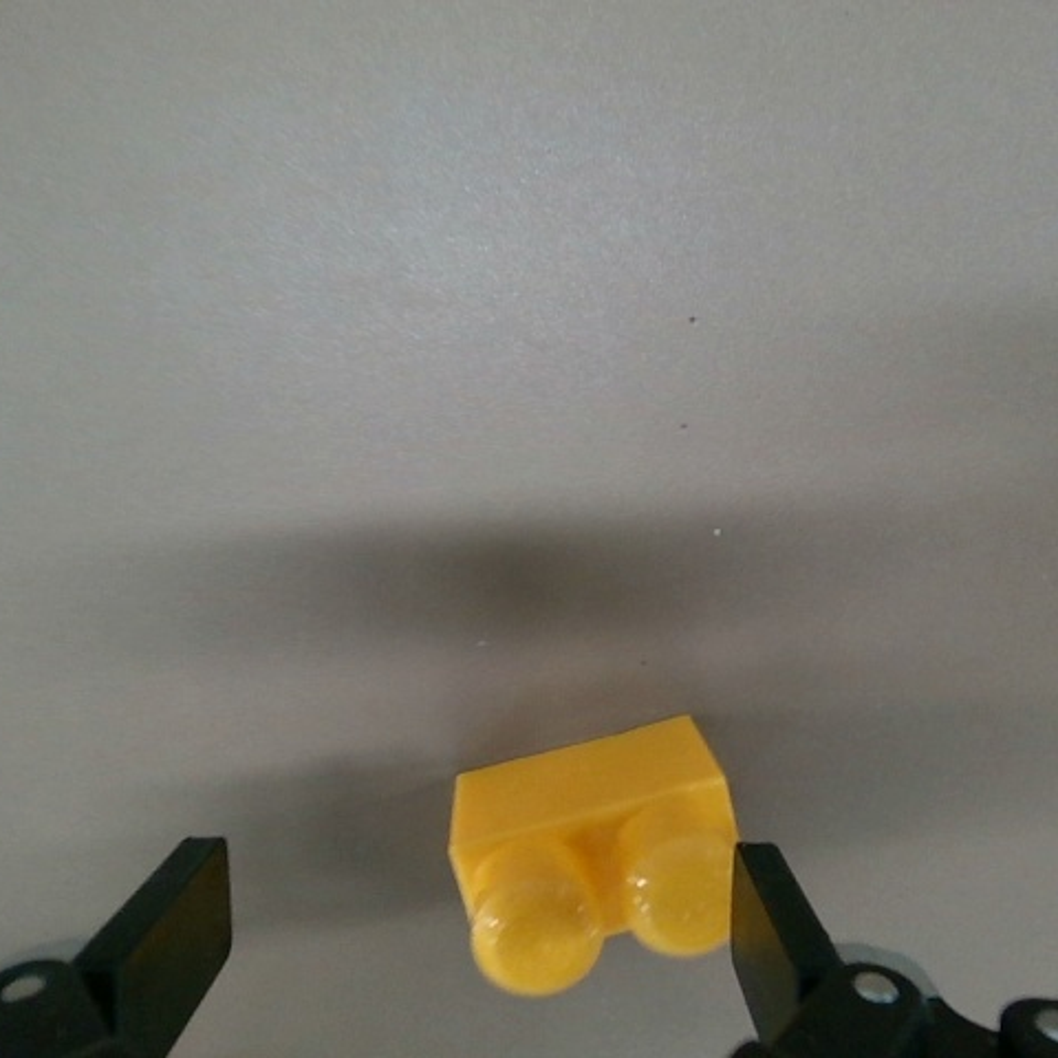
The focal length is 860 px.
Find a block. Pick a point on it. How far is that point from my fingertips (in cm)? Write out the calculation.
Where the fingertips would meet: pixel (484, 861), depth ≈ 16.4 cm
Block: pixel (587, 843), depth ≈ 18.5 cm
Ahead = object depth - fingertip depth = 18.5 - 16.4 = 2.1 cm
Right of the fingertips ≈ 2.1 cm
Down from the fingertips ≈ 0.4 cm
Total distance = √(ahead² + right² + down²) = √(2.1² + 2.1² + 0.4²) = 3.0 cm
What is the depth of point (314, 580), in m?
0.210
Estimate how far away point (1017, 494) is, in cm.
21.6
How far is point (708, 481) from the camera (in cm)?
21.1
